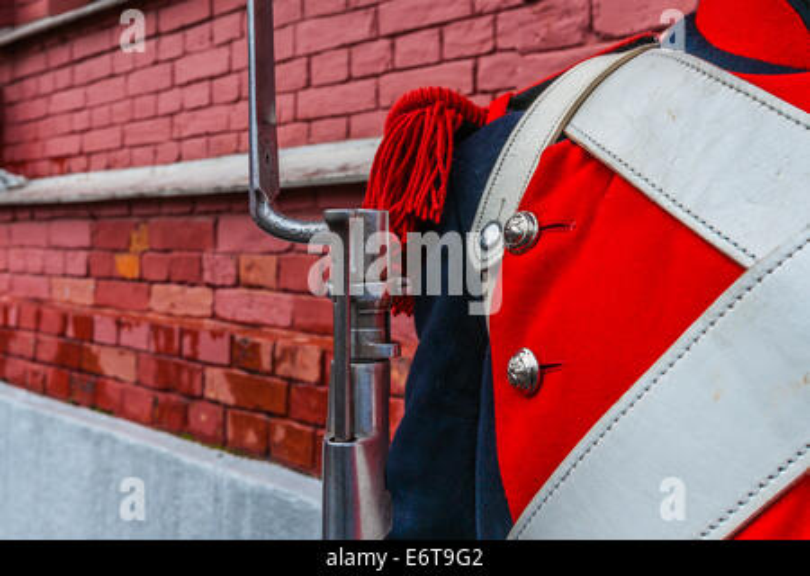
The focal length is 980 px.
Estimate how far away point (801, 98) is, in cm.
41.1
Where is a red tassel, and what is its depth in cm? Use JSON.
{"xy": [418, 161], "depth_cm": 49.1}
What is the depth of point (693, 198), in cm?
41.2
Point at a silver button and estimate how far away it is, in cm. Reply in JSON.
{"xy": [524, 371], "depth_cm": 44.5}
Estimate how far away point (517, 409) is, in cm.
45.3
